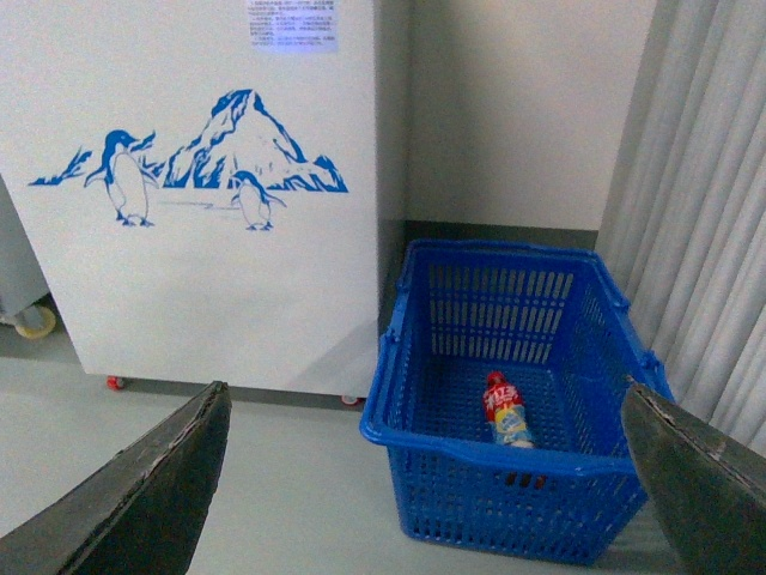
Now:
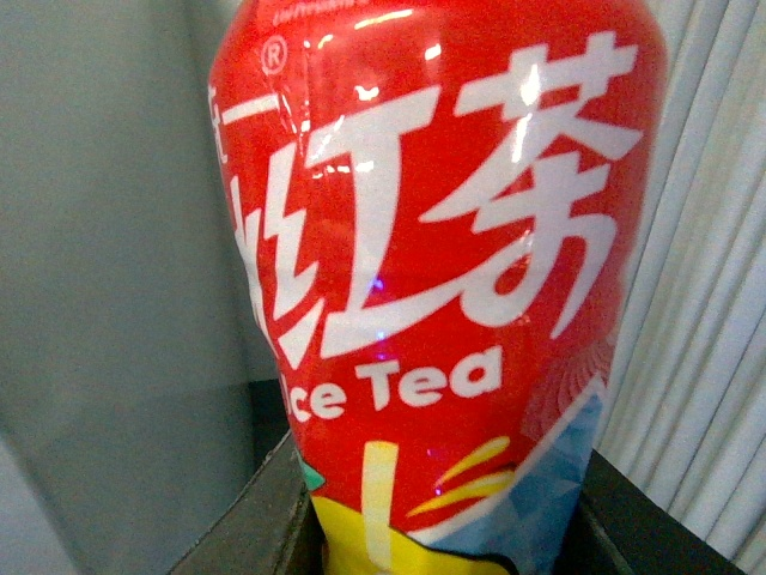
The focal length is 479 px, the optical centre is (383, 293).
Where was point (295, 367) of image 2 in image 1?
out of view
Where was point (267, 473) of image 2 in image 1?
on the gripper
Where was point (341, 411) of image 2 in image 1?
moved
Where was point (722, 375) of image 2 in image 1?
out of view
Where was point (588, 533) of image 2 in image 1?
on the gripper
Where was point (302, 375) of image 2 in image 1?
moved
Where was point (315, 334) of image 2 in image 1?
out of view
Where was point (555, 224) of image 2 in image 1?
out of view
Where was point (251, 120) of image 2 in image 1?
out of view
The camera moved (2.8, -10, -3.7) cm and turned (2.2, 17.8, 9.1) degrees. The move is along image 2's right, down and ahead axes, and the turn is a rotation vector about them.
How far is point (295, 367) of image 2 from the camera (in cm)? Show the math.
Match in image 1: out of view, so can't triangulate
Depth ≈ 6.6 cm
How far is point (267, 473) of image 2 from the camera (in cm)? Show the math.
Match in image 1: it moves with the camera, so can't triangulate
Depth ≈ 7.3 cm
